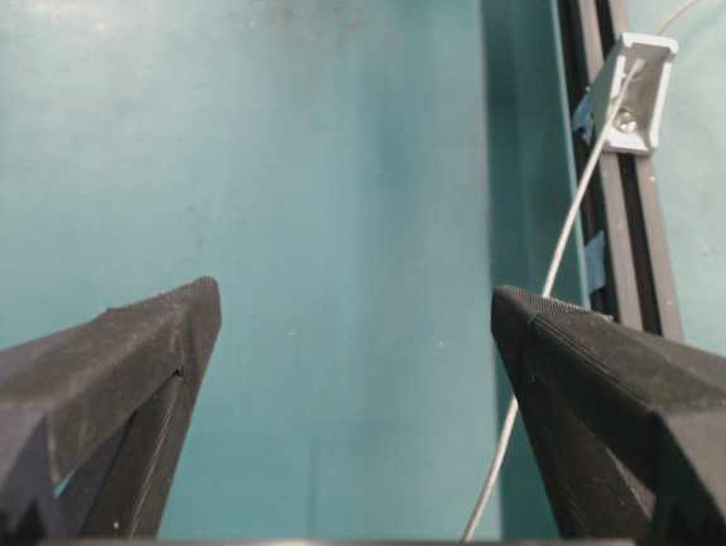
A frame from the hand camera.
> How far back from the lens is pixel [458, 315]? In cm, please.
About 27.0 cm.
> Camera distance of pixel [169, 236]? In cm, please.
About 26.5 cm.
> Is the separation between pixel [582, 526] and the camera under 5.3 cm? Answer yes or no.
No.
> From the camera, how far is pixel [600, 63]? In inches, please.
The camera is 11.5 in from pixel [600, 63].
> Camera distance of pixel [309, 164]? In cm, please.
28.9 cm, roughly.
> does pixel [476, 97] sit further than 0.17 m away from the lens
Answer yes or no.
Yes.
